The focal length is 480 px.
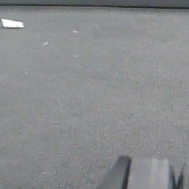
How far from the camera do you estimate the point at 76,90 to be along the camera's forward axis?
0.546 metres

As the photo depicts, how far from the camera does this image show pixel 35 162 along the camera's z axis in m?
0.406

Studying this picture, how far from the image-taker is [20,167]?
40.0 centimetres

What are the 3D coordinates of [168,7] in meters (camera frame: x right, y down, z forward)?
(0.134, -0.161, 0.872)

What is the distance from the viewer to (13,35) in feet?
2.452

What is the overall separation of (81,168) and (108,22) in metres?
0.443

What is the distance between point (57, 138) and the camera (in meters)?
0.443

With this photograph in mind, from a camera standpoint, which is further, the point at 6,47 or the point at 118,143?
the point at 6,47

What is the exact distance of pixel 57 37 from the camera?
0.738m

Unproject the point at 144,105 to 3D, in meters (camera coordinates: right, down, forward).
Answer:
(0.052, 0.012, 0.504)

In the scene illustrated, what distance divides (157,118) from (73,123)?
8.2 centimetres

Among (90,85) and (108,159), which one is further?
(90,85)

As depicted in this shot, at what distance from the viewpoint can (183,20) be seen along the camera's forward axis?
2.645 feet

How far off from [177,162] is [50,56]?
29.5 cm

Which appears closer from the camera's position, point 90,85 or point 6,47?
point 90,85

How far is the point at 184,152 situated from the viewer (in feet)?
1.344

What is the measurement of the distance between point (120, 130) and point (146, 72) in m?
0.157

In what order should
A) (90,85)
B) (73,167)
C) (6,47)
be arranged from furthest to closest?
1. (6,47)
2. (90,85)
3. (73,167)

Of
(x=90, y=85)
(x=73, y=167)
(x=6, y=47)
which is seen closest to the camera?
(x=73, y=167)

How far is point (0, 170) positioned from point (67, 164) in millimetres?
52

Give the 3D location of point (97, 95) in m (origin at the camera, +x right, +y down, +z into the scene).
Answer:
(0.004, 0.002, 0.529)

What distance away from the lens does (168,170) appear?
10.6 centimetres

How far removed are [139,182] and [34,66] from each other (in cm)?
52.9
